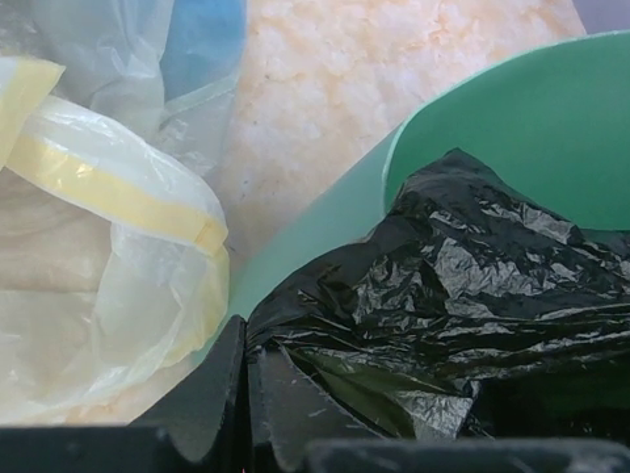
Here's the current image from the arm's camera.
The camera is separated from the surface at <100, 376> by eleven inches.
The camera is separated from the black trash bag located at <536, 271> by six inches.
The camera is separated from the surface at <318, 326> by five inches.
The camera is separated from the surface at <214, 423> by three inches.
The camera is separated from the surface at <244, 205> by seventeen inches.
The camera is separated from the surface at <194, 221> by eleven inches.
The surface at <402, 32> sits twenty-three inches from the camera.
